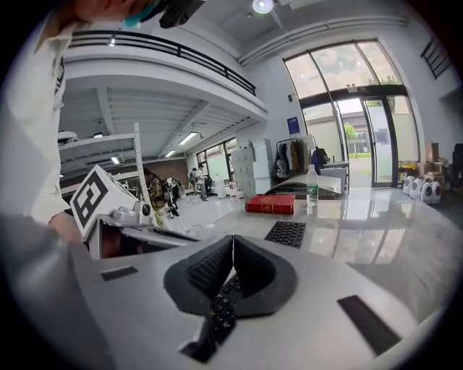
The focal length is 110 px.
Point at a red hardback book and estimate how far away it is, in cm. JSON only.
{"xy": [282, 204], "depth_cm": 52.5}
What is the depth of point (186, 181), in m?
5.992
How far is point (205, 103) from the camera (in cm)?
200.0
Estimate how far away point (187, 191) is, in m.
6.130
